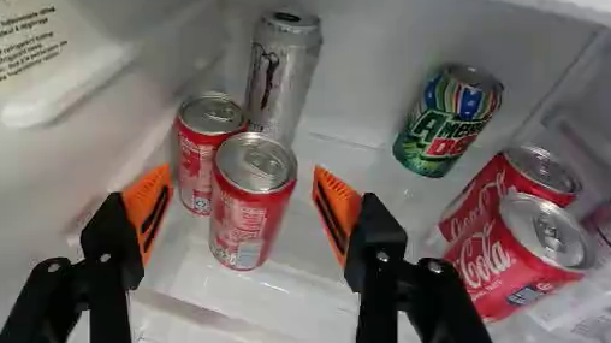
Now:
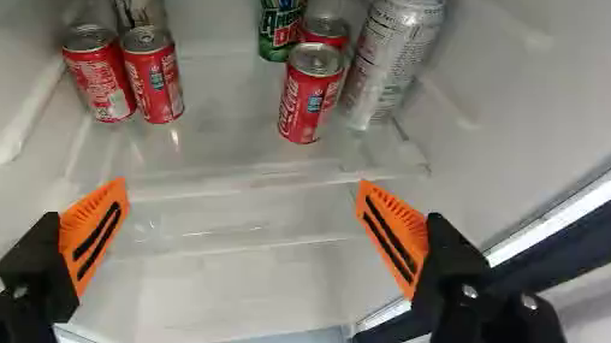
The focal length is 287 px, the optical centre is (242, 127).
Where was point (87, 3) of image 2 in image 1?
[222, 49]
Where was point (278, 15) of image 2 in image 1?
[448, 121]
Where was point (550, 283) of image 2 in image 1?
out of view
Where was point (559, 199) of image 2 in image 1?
out of view
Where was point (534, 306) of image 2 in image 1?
on the gripper
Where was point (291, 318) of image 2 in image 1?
out of view
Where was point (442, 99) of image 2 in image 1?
out of view
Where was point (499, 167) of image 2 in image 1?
out of view
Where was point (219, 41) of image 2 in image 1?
[347, 124]
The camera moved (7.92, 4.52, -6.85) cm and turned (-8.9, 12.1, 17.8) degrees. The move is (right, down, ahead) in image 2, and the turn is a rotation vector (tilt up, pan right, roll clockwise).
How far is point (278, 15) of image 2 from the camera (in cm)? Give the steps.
In image 1: (448, 121)
Lens distortion: small
With the camera's turn undone = (448, 121) rotated by (8.9, -12.1, -17.8) degrees = (356, 31)
Parallax in x = 356 - 278 = 78 px
Pixels from centre = 356 - 242 = 114 px
Depth = (focal length · move right - pixels from centre · move ahead) / parallax = (287 · 7.92 - 114 · (-6.85)) / 78 = (2273.04 - (-780.9)) / 78 = 3053.94 / 78 = 39.2 cm
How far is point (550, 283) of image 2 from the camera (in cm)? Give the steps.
In image 1: out of view, so can't triangulate
Depth by eye ≈ 20.6 cm
